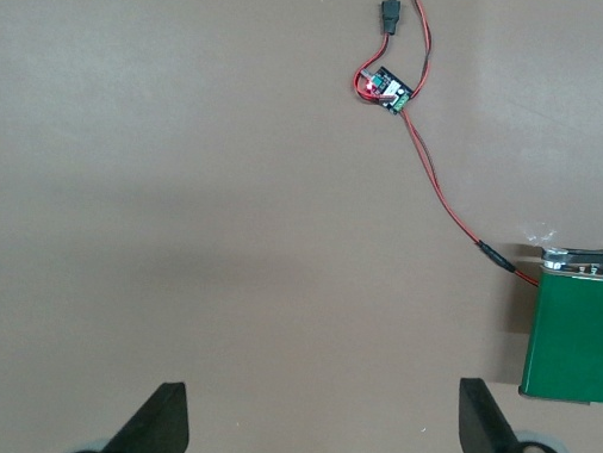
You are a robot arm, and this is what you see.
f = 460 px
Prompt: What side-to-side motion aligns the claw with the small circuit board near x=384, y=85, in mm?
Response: 44 millimetres to the right

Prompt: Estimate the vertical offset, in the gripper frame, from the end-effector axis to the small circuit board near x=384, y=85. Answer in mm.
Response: 182 millimetres up

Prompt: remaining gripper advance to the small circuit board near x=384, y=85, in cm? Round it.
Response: 40 centimetres

